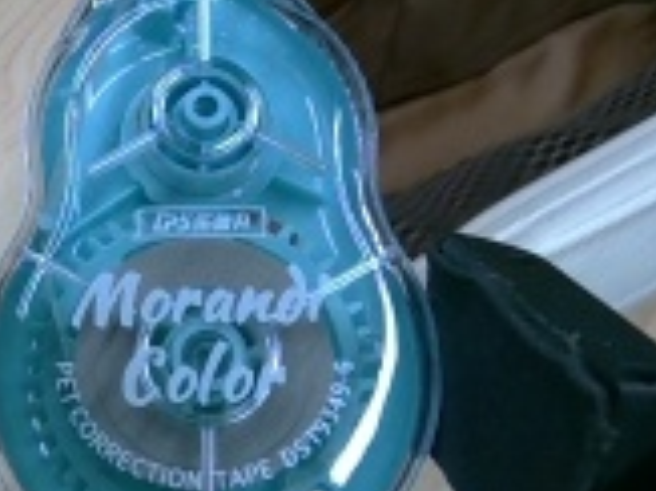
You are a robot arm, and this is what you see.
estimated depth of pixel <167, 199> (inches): 4
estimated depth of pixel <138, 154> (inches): 4
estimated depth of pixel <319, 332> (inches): 4
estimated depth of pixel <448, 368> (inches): 4
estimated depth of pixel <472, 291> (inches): 4
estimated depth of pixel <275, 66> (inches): 4
